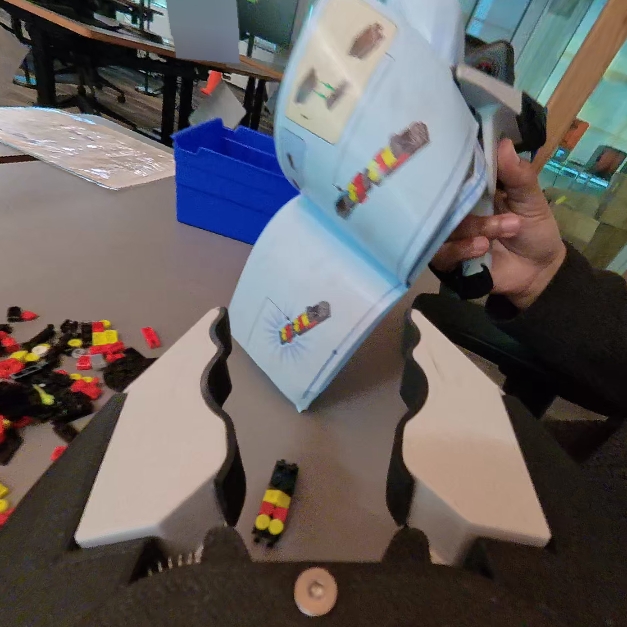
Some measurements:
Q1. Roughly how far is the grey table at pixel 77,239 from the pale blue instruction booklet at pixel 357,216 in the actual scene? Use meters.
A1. 0.33 meters

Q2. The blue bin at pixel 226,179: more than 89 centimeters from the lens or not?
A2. No

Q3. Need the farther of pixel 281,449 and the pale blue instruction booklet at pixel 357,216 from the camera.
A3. Pixel 281,449

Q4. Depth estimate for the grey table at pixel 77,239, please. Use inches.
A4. 16 inches

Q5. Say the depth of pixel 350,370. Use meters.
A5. 0.35 meters

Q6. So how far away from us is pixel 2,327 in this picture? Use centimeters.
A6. 27 centimeters

